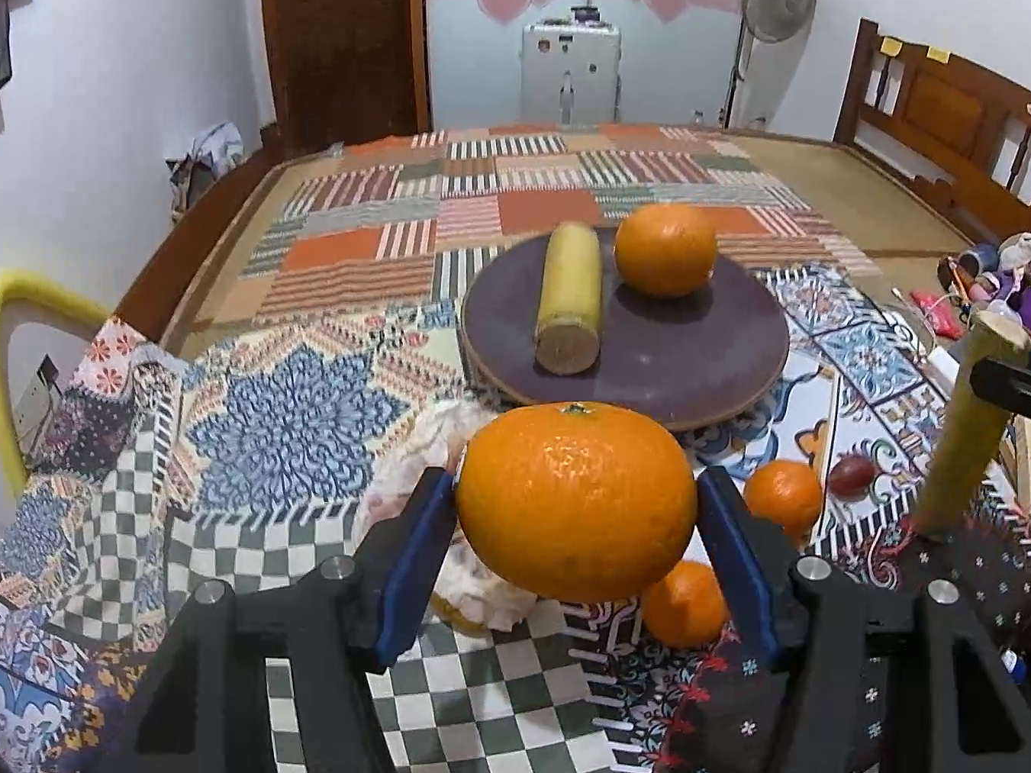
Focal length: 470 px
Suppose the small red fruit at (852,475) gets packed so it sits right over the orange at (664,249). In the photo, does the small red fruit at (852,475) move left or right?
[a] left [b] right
[a] left
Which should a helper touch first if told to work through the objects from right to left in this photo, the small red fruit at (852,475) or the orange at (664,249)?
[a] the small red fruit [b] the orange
[a] the small red fruit
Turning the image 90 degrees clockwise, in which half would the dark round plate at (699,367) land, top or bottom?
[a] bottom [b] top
[a] bottom
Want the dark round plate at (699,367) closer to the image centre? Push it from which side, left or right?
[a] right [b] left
[a] right
